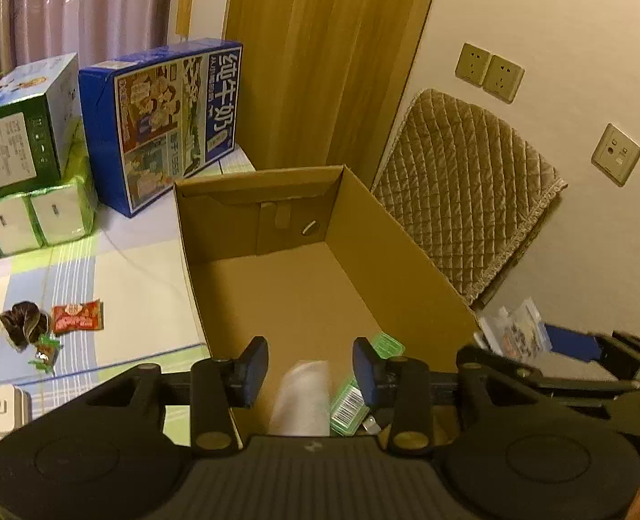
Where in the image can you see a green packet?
(358, 393)

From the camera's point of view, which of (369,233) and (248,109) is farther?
(248,109)

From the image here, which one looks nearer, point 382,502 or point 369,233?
point 382,502

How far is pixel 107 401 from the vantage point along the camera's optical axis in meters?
0.072

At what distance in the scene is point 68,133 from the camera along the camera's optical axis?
377mm

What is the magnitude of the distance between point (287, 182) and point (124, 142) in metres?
0.234

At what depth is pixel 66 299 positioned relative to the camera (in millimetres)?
334

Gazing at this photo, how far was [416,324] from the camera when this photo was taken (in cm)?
34.6

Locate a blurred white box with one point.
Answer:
(300, 397)

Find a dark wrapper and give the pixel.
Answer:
(23, 326)

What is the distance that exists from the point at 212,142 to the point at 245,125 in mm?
134

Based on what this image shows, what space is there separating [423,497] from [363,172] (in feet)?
3.263

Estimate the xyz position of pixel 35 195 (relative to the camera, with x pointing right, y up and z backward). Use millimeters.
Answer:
(-374, 86, -321)

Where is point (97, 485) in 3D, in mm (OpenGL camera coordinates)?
(-38, -39, -39)

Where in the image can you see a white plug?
(3, 411)

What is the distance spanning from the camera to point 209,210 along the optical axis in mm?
368

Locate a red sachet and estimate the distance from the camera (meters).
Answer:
(77,316), 0.311 meters

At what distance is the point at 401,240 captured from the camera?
1.130ft

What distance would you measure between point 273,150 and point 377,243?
47.7cm

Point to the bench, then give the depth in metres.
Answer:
(141,301), 0.365 metres

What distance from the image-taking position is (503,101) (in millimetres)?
599

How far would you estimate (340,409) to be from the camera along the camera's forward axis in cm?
26.6
